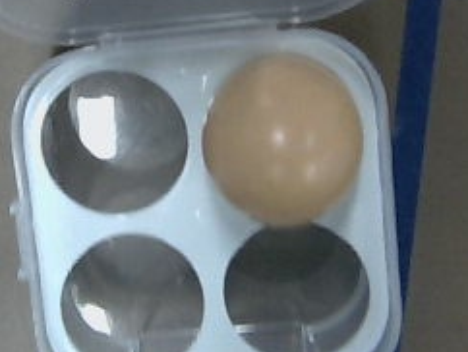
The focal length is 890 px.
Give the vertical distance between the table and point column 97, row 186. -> 0.8 in
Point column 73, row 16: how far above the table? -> 0.9 in
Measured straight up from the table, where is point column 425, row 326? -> 0.0 in
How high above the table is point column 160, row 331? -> 0.7 in
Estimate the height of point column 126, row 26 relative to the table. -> 1.0 in
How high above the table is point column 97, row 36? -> 1.0 in
